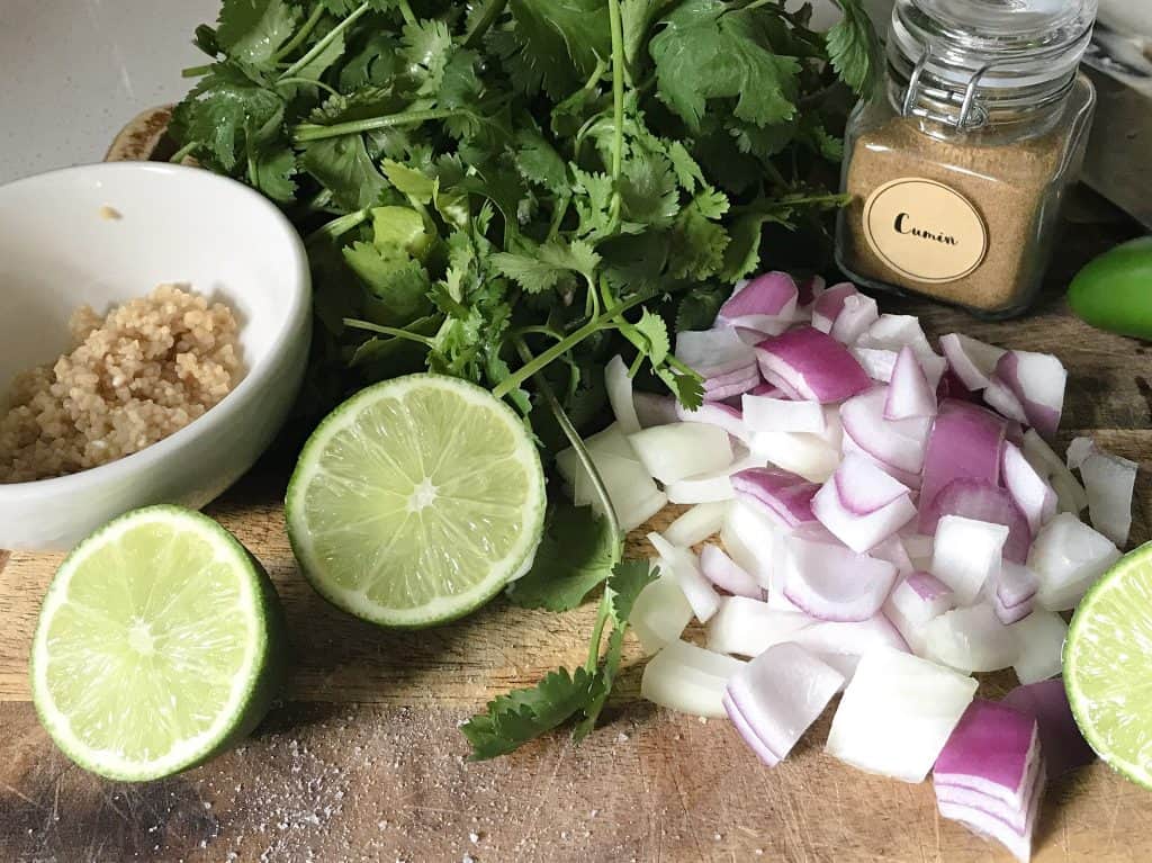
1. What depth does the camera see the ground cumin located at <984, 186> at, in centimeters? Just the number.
39.4
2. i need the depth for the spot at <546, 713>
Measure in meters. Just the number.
0.336
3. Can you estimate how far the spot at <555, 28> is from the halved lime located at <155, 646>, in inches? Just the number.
6.0
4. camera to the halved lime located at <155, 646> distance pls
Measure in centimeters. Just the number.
33.3
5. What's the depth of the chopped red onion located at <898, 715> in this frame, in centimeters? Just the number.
33.7
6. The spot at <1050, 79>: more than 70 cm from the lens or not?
no
